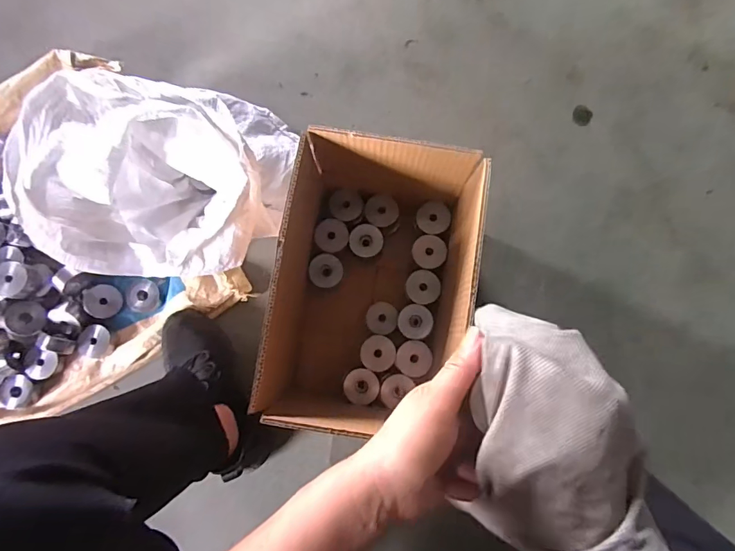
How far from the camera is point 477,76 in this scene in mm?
734

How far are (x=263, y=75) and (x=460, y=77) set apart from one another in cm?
33.1

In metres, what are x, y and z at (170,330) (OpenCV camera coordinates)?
(-0.287, 0.080, 0.642)

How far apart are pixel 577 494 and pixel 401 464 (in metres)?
0.093

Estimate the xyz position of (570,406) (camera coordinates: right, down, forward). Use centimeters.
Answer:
(10.7, 6.9, 23.2)

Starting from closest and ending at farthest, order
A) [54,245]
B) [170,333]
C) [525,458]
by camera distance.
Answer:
[525,458] → [54,245] → [170,333]

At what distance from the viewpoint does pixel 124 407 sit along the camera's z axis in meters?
0.420

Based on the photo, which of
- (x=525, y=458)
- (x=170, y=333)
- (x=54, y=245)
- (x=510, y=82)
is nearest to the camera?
(x=525, y=458)

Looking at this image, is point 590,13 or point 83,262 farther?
point 590,13

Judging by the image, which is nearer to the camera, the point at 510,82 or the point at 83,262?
the point at 83,262

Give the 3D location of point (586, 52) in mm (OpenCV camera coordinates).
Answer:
(382, -389, 768)

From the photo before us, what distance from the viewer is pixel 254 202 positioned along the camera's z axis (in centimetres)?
51.4

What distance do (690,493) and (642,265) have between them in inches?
13.33

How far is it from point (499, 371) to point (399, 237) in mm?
433

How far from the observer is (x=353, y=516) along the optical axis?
24.4cm

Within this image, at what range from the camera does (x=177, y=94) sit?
441 millimetres

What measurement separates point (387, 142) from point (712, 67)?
0.670 metres

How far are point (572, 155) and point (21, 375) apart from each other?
908mm

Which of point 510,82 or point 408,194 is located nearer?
point 408,194

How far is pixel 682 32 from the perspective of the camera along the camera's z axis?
781mm

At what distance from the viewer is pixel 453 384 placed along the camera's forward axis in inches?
10.12

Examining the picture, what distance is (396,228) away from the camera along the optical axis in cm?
66.6

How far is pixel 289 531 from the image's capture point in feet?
0.798
